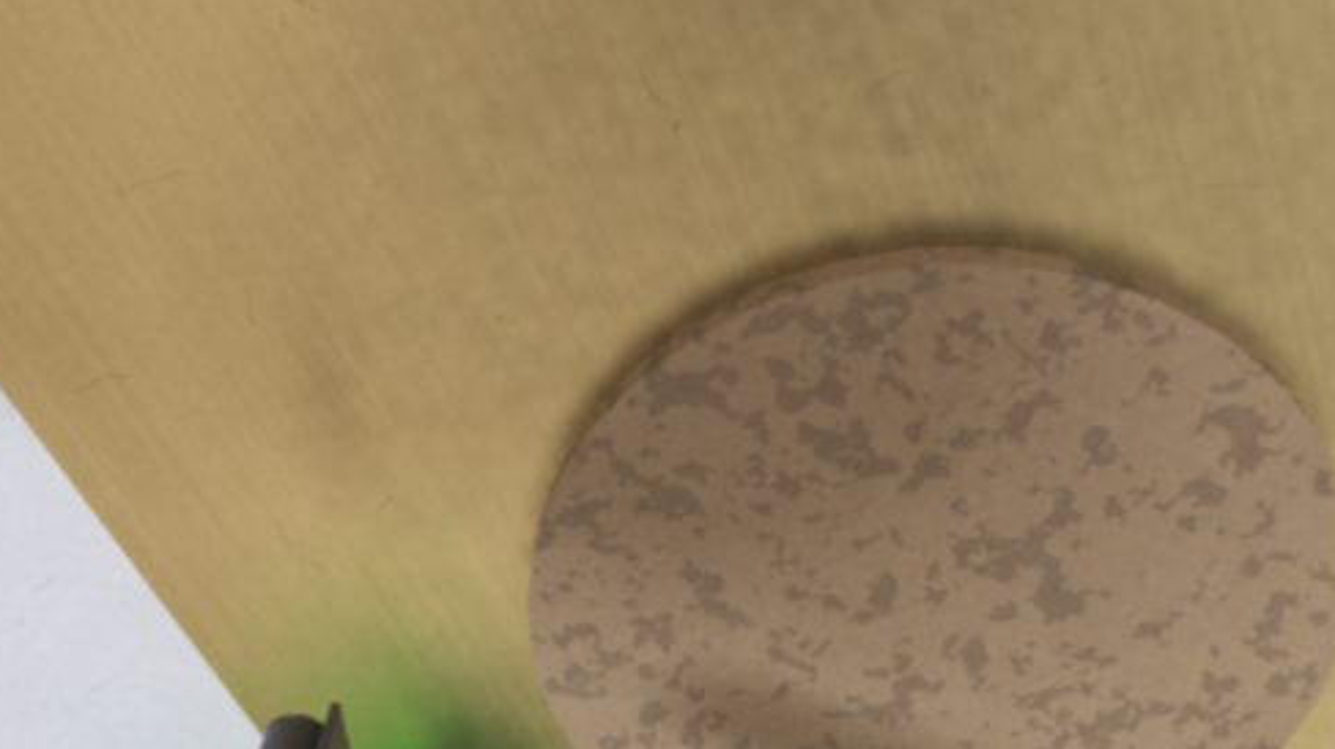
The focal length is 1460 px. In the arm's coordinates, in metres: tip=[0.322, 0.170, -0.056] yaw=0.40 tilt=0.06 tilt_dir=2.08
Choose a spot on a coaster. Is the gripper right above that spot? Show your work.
Coaster: pixel (941, 574)
Where the gripper would land: (833, 592)
Gap right in the image ≈ 0.012 m
Gap up in the image ≈ 0.003 m
Image right, in the arm's axes = (cos(yaw), sin(yaw)) = (cos(0.40), sin(0.40)) = (0.921, 0.389)
Image up, in the arm's axes = (-sin(yaw), cos(yaw)) = (-0.389, 0.921)
Move = gap right · image right + gap up · image up = 0.012 · (0.921, 0.389) + 0.003 · (-0.389, 0.921) = (0.010, 0.007) m
Target = tip + move = (0.322, 0.170) + (0.010, 0.007) = (0.332, 0.177) m
Length of the move = √(0.010² + 0.007²) = 0.012 m
Lined up (within 0.02 m)? 0.012 < 0.02, so yes
